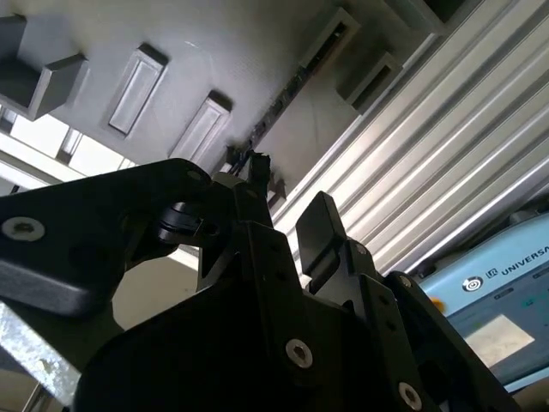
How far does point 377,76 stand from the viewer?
20.0cm

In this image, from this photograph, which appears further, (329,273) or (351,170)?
(351,170)

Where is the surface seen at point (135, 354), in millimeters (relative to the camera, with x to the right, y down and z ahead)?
(-24, 26, 58)

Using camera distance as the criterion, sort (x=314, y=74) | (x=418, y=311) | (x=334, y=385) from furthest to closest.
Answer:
(x=314, y=74)
(x=418, y=311)
(x=334, y=385)

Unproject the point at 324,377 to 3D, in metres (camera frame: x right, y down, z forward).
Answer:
(0.009, 0.032, 0.062)

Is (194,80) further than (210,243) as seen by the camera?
Yes

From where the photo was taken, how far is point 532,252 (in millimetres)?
273

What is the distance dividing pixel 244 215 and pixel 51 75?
139mm

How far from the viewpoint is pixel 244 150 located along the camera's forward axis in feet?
0.76

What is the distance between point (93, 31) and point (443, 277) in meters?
0.31

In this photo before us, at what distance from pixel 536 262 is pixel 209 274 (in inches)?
11.65

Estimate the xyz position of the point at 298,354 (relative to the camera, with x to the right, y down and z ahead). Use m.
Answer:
(0.005, 0.028, 0.063)

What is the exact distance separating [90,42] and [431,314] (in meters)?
0.22

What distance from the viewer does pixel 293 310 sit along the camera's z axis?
73mm

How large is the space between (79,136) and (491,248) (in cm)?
32.4

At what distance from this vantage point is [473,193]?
27.8 cm

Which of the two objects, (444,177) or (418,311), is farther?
(444,177)

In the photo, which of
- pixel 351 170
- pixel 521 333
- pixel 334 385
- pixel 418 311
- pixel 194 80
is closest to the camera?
pixel 334 385

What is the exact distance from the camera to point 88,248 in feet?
0.23

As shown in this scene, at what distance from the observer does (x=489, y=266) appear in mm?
280

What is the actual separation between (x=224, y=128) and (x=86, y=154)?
0.10 meters

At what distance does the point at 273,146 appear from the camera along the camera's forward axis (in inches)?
9.38

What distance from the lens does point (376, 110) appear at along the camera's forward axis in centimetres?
23.5
